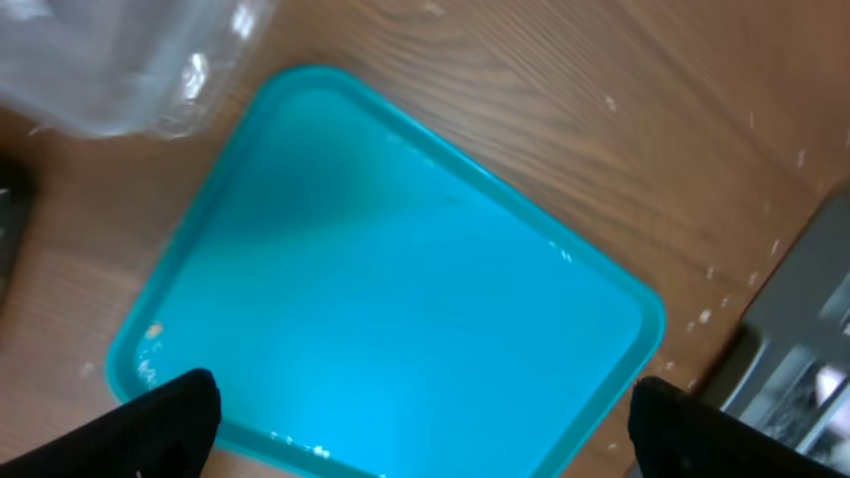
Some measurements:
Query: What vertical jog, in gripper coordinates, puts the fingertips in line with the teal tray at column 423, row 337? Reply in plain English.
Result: Go 168mm down.
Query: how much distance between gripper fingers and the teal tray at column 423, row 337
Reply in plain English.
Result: I'd put it at 283mm.
